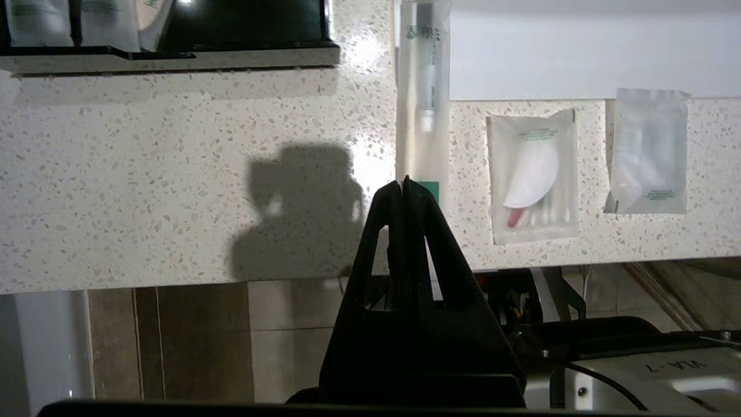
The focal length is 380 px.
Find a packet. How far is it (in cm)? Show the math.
Position in the image: (531, 141)
Opposite edges: (531, 117), (536, 239)
Apparent size = √((536 − 531)² + (239 − 117)²) = 122 px
Physical size ≈ 9.2 cm
Distance = focal length × physical size ÷ apparent size = 380 × 9.2 ÷ 122 = 28.7 cm
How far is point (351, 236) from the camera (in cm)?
28.0
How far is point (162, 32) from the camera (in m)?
0.253
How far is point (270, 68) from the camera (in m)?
0.267
